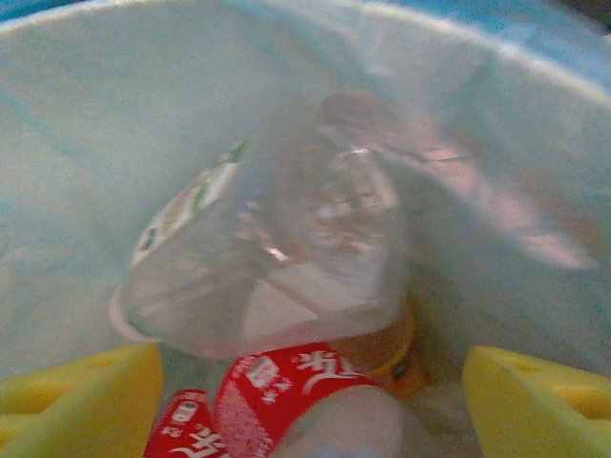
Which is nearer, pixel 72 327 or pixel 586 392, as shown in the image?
pixel 586 392

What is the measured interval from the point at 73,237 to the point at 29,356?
0.06m

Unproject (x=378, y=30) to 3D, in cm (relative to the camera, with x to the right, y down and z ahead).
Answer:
(1.6, -4.4, 8.1)

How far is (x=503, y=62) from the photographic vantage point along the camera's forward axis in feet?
0.24

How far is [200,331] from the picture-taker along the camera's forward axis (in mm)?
153

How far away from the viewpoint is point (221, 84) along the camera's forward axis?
107 millimetres

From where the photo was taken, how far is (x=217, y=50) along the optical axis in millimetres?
97

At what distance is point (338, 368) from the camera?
0.467ft

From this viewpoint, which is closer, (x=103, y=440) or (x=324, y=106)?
(x=103, y=440)

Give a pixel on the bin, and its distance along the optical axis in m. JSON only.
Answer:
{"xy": [76, 143], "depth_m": 0.114}

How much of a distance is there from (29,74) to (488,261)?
14.2 centimetres

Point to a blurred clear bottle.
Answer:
(286,248)

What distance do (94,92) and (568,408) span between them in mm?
131

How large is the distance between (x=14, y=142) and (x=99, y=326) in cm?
9.6

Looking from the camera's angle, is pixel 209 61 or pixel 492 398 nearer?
pixel 492 398

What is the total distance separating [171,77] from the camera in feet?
0.34

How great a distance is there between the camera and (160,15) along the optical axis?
8.9 centimetres

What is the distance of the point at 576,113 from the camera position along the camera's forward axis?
70 mm

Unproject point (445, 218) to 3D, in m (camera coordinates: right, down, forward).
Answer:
(0.046, -0.003, 0.123)
